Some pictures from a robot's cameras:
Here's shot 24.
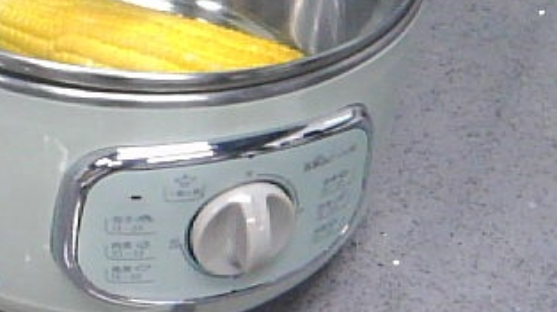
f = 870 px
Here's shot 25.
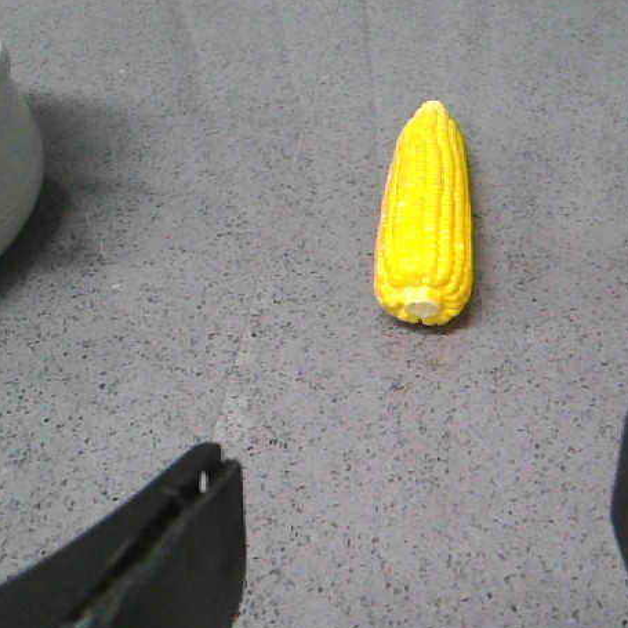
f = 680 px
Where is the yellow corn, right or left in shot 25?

Right.

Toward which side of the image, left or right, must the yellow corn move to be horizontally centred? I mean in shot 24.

Right.

